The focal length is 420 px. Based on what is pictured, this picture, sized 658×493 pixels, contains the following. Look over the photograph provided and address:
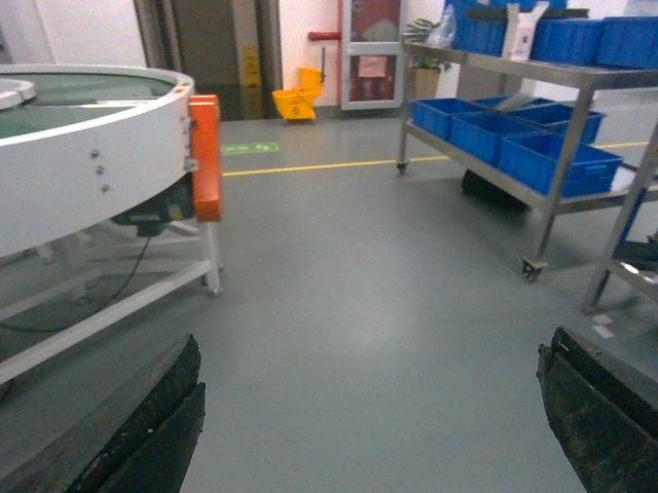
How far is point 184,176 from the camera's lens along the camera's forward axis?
1406 mm

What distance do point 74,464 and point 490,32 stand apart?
2.55 m

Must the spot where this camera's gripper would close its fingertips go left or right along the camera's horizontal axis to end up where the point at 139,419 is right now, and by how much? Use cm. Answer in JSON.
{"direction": "left", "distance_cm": 4.5}

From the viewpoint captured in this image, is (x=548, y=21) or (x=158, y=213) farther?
(x=548, y=21)

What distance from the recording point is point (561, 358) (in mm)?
94

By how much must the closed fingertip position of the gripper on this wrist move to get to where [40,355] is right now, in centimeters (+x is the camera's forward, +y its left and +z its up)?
(116.8, 92.4, -29.1)

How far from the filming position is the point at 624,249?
5.276ft

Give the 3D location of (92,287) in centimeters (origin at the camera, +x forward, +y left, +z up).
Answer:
(176.1, 105.0, -14.0)

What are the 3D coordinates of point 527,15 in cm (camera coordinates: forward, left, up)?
(193.6, -88.6, 112.0)

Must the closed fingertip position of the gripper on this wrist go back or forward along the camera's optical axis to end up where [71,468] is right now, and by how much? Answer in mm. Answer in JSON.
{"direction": "back", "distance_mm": 36}

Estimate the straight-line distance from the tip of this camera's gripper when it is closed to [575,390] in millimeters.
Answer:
44

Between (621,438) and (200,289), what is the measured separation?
189.7cm

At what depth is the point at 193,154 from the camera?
4.623ft

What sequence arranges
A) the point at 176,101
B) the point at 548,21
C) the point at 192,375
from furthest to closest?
the point at 548,21, the point at 176,101, the point at 192,375

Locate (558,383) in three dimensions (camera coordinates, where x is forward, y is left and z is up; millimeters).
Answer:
(96, -51, -30)

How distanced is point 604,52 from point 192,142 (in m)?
1.75

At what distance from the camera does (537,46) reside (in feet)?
6.64

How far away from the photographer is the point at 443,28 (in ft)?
7.86

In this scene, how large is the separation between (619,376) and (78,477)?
0.319 feet

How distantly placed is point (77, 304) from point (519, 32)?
2312 mm

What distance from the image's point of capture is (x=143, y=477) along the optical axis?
0.08m

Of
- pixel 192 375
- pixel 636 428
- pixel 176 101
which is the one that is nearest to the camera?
pixel 636 428

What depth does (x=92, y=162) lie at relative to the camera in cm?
101.4

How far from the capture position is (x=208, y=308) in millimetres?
1731

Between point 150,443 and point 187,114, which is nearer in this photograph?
point 150,443

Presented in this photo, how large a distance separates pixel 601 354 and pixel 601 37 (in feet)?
7.29
